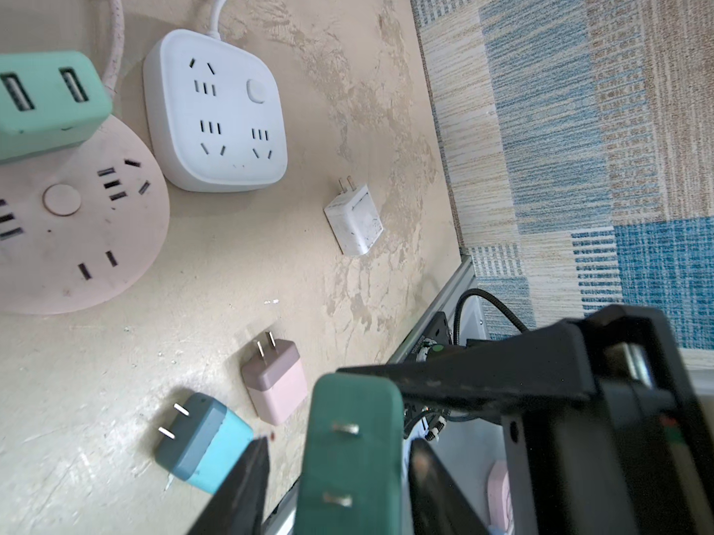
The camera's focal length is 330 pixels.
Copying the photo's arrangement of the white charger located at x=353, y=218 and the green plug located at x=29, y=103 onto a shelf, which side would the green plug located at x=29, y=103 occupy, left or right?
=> left
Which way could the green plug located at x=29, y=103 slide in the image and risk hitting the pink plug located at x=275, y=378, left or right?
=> right
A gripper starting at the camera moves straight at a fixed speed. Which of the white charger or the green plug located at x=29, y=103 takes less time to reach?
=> the green plug
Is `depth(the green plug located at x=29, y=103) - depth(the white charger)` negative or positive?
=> negative
